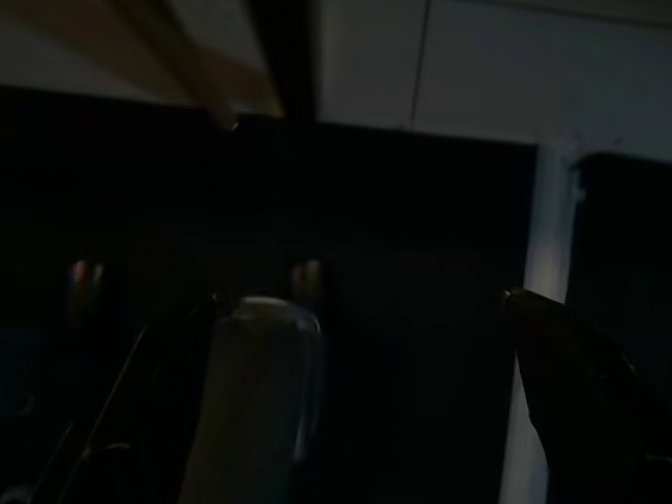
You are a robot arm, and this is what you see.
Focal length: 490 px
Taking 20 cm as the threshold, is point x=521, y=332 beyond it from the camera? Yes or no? No.
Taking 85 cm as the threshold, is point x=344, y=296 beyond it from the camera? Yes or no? No.
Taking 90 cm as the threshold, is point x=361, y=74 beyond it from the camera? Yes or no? No.
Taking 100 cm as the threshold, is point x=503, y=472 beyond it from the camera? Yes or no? No.
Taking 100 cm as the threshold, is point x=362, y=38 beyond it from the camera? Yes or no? No.
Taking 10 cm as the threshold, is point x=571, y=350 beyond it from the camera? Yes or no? No.
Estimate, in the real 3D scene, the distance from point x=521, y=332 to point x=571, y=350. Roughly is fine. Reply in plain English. Around 2 cm.
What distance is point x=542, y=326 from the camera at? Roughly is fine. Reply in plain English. I'd say 10 cm.
